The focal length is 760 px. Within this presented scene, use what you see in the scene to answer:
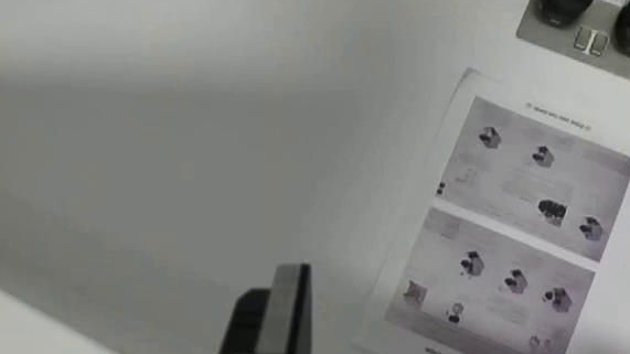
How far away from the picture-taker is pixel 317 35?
0.776m

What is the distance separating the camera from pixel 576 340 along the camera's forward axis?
695 millimetres

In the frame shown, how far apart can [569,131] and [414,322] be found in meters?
0.245

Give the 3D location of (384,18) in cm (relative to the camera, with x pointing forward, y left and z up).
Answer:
(77.8, -7.2, 16.1)

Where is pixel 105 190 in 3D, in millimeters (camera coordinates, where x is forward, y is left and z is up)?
(747, 204, -14)

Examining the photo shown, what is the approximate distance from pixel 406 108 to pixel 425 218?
113 millimetres

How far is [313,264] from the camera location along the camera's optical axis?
0.722 meters

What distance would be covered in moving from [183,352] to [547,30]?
48.2 cm

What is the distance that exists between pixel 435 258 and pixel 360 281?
0.075 m

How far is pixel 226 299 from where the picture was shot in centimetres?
71.8

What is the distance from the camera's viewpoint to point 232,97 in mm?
764

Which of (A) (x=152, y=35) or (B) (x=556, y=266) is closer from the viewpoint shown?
(B) (x=556, y=266)

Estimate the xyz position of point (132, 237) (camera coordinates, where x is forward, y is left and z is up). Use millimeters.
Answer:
(735, 175, -59)

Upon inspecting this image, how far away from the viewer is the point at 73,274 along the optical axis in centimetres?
73.0

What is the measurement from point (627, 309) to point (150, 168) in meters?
0.479

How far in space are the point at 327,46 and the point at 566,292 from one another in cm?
33.8

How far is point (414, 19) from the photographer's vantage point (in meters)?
0.776

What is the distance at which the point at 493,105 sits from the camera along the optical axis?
0.753 metres

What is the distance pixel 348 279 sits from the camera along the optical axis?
28.22 inches
